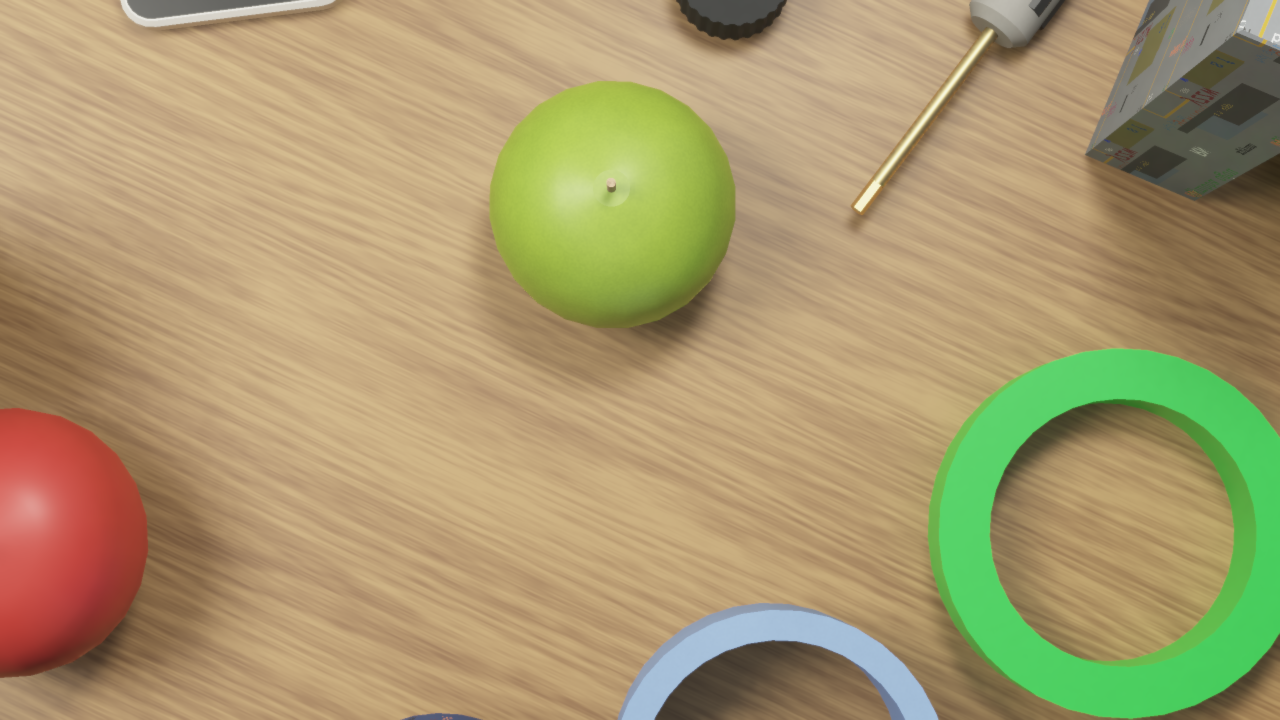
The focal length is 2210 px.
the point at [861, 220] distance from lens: 65.7 cm
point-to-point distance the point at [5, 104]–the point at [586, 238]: 19.2 cm
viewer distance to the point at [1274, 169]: 65.8 cm
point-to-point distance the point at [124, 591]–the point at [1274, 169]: 35.6 cm
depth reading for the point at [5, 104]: 65.9 cm
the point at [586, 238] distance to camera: 59.4 cm
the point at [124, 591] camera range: 60.6 cm
